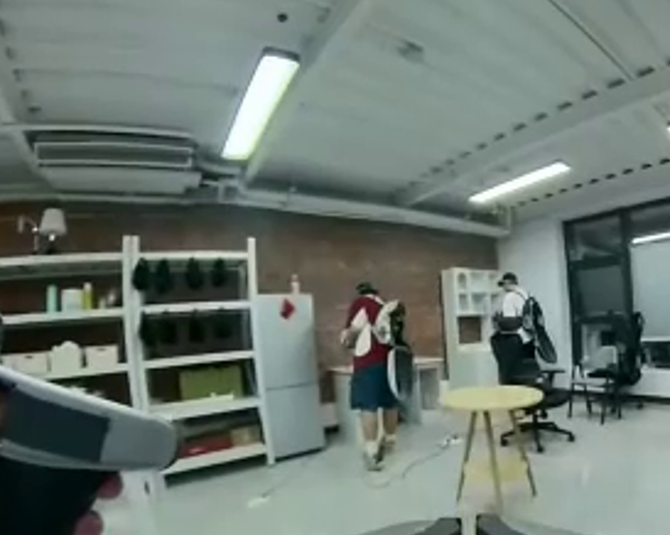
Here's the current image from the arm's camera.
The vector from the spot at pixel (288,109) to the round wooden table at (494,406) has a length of 2.38 m.
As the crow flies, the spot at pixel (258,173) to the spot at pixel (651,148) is 4.18 m.
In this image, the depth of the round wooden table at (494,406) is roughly 1.64 m.
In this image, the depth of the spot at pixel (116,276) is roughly 3.48 m.
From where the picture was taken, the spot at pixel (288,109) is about 2.69 m away.
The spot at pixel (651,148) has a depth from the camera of 2.92 m.
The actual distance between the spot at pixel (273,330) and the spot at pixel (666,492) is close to 3.31 m.
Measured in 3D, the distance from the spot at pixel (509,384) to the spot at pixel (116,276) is 3.73 m.
